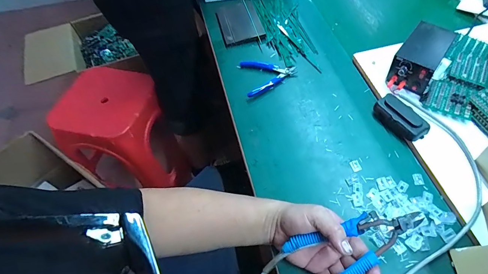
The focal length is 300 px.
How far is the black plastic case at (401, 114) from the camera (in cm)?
57.0
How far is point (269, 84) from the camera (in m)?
0.658
